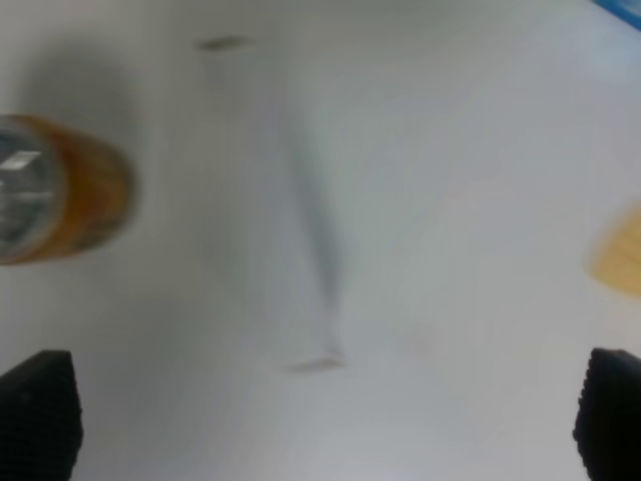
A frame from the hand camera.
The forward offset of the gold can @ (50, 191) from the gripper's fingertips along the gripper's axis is 14.6 cm.
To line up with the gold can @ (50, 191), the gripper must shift left.
